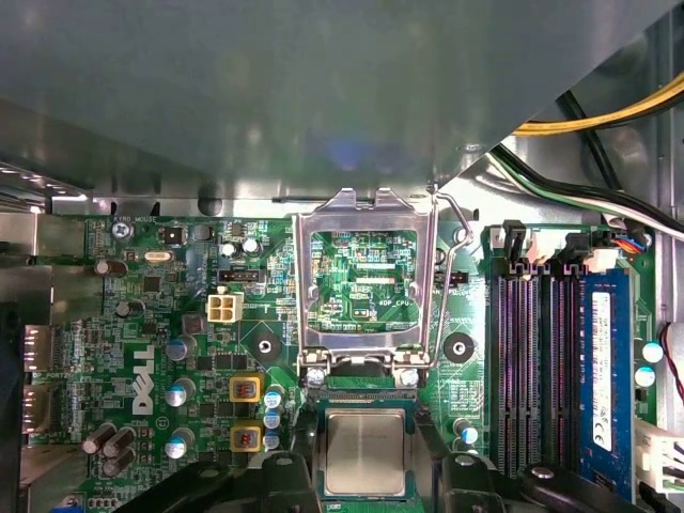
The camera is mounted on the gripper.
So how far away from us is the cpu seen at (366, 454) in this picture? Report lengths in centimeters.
15.4 centimeters
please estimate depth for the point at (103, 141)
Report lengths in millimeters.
98 millimeters
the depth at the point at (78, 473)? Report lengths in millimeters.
154 millimeters
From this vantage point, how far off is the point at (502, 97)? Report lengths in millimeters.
71 millimeters
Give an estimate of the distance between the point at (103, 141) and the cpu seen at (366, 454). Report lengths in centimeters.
13.0 centimeters
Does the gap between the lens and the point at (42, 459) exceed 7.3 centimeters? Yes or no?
Yes
